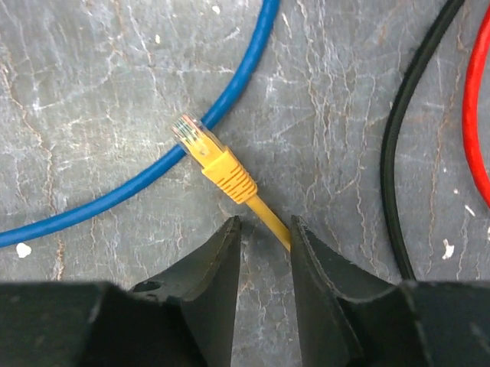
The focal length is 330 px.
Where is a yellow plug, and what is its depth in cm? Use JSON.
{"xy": [223, 170], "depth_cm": 12.9}
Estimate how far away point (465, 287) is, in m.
0.034
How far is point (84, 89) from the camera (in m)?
0.134
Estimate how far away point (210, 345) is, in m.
0.073
